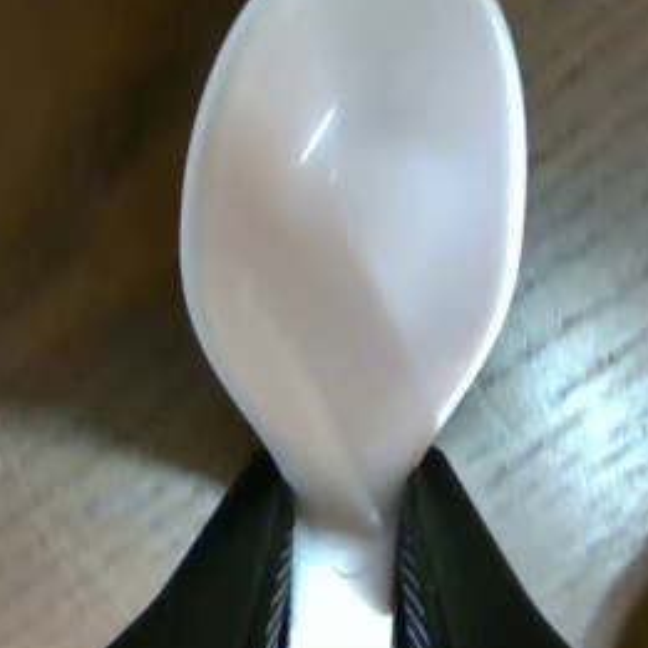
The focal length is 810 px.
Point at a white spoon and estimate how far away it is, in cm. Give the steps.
Pixel: (356, 155)
Edge pixels: (184, 292), (510, 292)
Span in the image = 510 − 184 = 326 px
Real span ≈ 3.2 cm
Depth = focal length × real span ÷ span in the image = 810 × 3.2 ÷ 326 = 8.0 cm
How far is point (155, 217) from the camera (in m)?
0.085
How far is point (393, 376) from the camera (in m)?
0.083
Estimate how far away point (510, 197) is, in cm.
7.6
